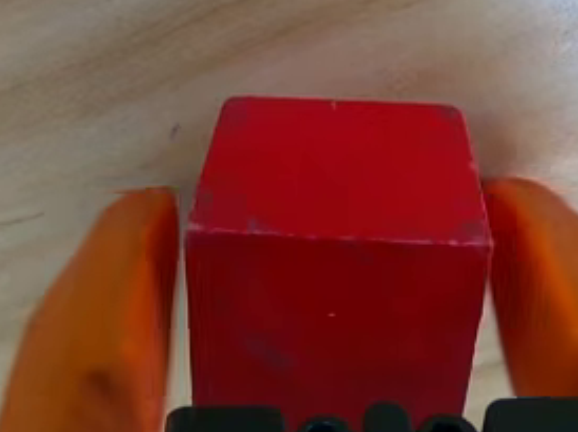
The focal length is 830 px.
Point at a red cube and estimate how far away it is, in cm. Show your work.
Location: (336, 264)
Edges: (186, 263), (490, 263)
Span in pixels = 490 - 186 = 304 px
Physical span: about 4.1 cm
Depth = focal length * physical span / span in pixels = 830 * 4.1 / 304 = 11.2 cm
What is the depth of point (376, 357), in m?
0.119
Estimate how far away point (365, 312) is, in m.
0.115
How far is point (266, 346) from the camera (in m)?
0.118
